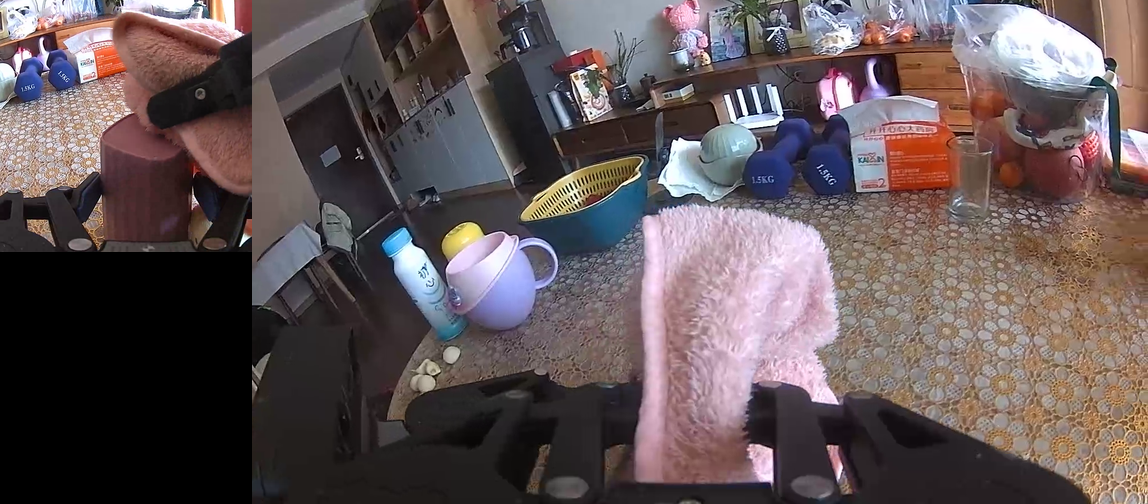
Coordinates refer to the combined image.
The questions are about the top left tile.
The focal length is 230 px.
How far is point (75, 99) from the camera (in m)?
0.437
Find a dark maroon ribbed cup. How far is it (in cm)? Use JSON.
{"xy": [146, 181], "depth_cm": 10.8}
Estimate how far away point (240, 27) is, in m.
0.525
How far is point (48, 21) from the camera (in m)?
1.492
